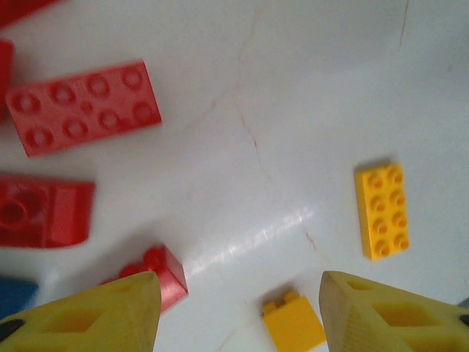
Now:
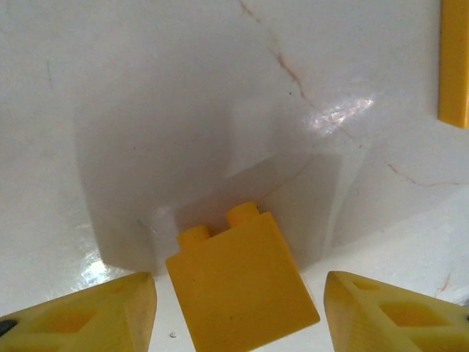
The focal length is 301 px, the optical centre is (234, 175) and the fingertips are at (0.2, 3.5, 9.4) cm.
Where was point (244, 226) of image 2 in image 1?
[294, 302]
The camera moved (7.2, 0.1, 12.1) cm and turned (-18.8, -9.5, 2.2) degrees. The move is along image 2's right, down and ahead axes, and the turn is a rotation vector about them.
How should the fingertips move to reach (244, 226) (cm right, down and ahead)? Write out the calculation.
Match in image 1: (294, 302)
Lens distortion: small
Corrected for the turn = (294, 302) rotated by (18.8, 9.5, -2.2) degrees = (345, 196)
Parallax in x = 345 − 244 = 101 px
Pixels from centre = 345 − 234 = 111 px
Depth = (focal length × move right − pixels from centre × move ahead) / parallax = (301 × 7.2 − 111 × 12.1) / 101 = (2167.2 − 1343.1) / 101 = 824.1 / 101 = 8.2 cm
Right of the camera = (x − centre x) × depth / focal length = (244 − 234) × 8.2 / 301 = 0.3 cm
Down from the camera = (y − centre y) × depth / focal length = (226 − 175) × 8.2 / 301 = 1.4 cm
From the fingertips = (right, down, depth) − fingertips = (0.3, 1.4, 8.2) − (0.2, 3.5, 9.4) = (0.1, -2.1, -1.2) cm
Is that point where the fingertips would close? no
